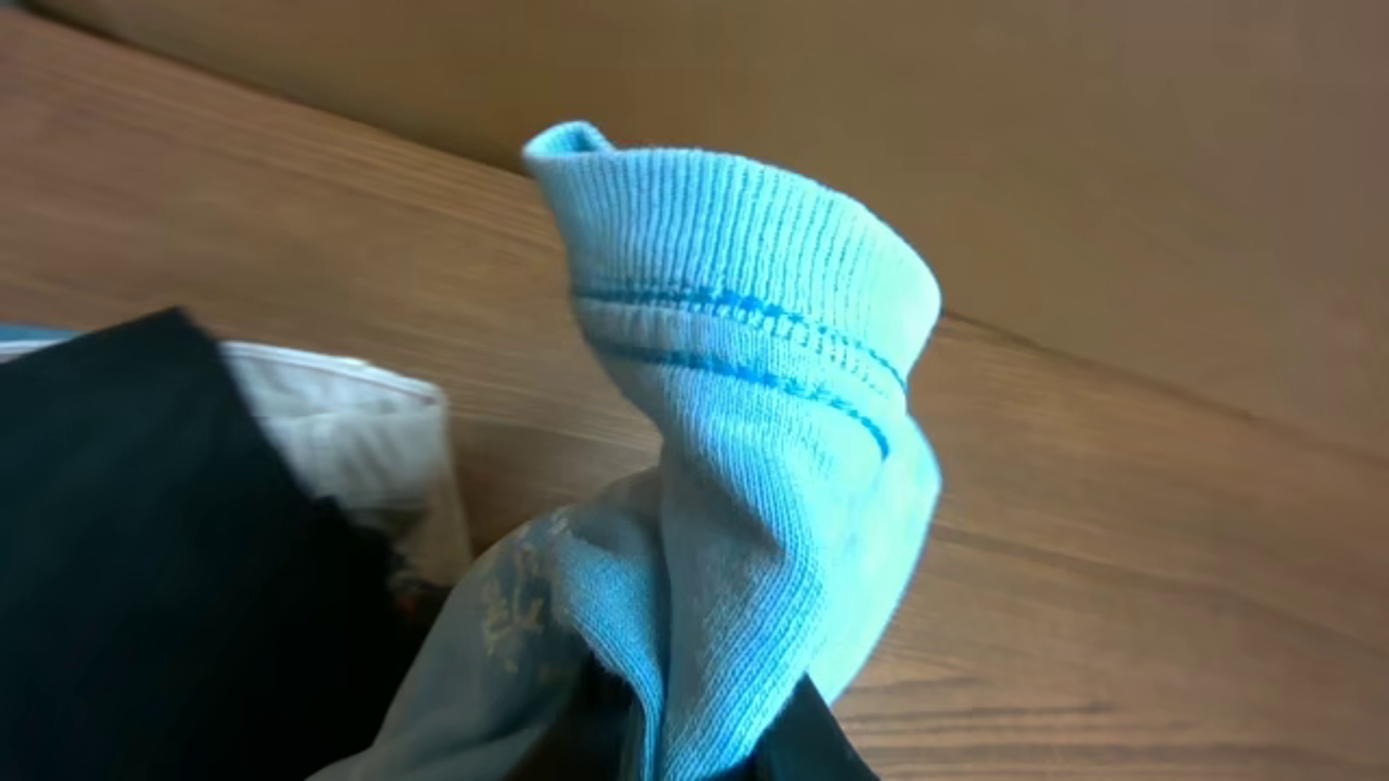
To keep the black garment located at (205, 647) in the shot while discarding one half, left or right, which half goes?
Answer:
right
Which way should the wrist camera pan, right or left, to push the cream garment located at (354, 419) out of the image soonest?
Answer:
right
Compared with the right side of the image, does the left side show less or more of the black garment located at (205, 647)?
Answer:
more
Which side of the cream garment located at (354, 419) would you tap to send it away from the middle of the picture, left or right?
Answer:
right
